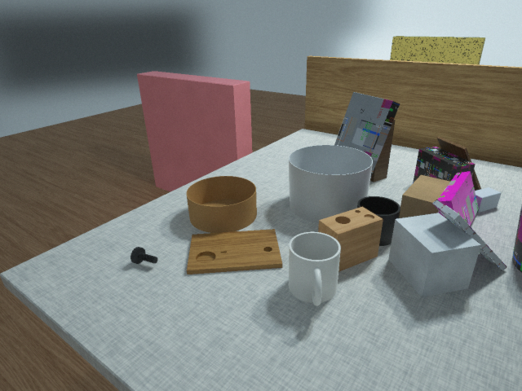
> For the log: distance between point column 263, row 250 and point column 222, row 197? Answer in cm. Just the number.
23
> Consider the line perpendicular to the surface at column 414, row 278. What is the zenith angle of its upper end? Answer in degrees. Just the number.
90
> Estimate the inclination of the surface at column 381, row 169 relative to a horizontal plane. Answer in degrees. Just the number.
90
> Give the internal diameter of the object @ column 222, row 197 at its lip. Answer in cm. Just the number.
14
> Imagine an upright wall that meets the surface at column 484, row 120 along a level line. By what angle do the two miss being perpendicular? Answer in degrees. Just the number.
90
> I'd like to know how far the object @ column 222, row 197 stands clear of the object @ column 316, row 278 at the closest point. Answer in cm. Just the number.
17
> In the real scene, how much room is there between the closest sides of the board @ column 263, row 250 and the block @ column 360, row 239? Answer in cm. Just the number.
6
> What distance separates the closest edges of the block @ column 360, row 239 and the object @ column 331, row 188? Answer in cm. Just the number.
7
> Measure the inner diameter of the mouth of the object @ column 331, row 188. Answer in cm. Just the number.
17
